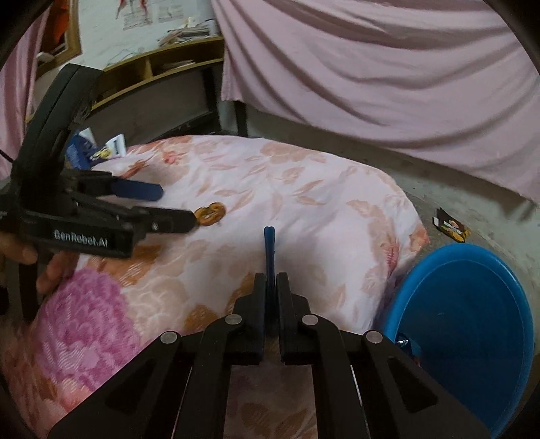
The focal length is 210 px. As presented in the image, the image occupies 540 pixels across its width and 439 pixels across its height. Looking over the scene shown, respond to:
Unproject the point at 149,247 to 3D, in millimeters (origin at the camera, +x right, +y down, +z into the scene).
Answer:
(-95, 18, 147)

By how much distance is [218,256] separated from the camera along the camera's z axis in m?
0.142

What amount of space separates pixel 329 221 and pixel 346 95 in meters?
0.807

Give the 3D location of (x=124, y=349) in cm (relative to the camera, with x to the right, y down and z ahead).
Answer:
(-8.5, 7.4, 8.4)

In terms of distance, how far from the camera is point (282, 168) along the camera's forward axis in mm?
202

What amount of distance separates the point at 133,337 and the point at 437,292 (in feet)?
1.057

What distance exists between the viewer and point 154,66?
0.657m

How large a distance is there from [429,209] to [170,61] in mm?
1500

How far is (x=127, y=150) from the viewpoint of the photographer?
11.93 inches

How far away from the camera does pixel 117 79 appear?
631 millimetres

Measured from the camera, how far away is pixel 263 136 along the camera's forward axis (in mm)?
1265

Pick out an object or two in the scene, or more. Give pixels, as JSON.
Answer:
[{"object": "snack wrapper", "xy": [452, 225]}]

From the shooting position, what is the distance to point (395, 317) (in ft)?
0.452

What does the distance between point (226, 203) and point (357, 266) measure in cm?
12.4

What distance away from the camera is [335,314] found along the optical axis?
0.344 ft

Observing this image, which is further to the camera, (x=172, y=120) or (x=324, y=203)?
(x=172, y=120)

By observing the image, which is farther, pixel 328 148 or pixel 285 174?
pixel 328 148

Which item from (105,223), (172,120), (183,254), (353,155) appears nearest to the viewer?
(105,223)
